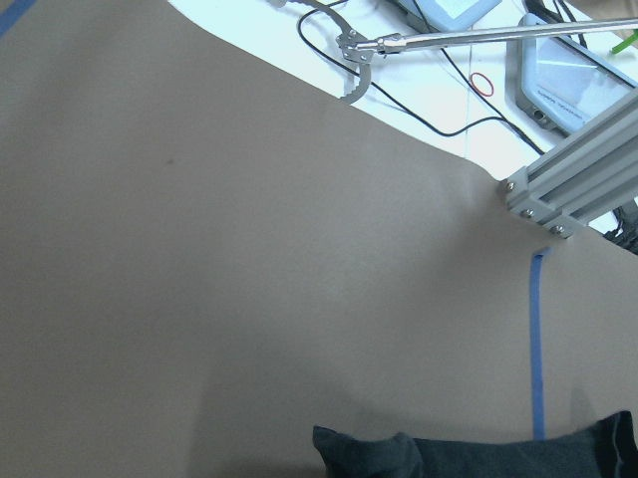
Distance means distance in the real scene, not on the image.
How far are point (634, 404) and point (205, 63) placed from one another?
0.401 metres

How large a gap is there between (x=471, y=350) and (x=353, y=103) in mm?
301

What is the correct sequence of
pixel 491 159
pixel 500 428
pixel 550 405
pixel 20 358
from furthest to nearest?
pixel 491 159 > pixel 550 405 > pixel 500 428 > pixel 20 358

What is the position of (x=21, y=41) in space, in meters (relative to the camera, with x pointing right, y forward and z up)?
(-0.174, 0.269, 0.117)

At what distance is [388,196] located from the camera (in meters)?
0.336

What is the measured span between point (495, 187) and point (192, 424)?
298 millimetres

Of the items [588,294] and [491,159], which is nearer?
[588,294]

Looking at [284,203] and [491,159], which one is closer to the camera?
[284,203]

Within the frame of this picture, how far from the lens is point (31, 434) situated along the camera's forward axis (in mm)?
192

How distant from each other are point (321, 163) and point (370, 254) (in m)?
0.073

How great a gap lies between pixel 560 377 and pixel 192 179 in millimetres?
284

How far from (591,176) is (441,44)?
334 millimetres

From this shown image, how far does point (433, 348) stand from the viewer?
0.294 meters

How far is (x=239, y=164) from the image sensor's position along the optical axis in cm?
29.5

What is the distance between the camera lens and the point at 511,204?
37.6 centimetres

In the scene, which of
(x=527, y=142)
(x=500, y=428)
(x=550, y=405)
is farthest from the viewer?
(x=527, y=142)

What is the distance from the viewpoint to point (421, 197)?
349 mm

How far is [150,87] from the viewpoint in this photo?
292mm

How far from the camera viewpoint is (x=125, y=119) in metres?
0.275

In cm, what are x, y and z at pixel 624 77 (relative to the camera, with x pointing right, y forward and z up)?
(52.3, 79.0, 28.3)

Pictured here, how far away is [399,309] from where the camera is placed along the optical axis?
0.296m

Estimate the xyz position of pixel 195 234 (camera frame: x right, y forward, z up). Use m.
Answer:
(-0.070, 0.262, 0.004)

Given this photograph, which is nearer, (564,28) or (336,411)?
(336,411)
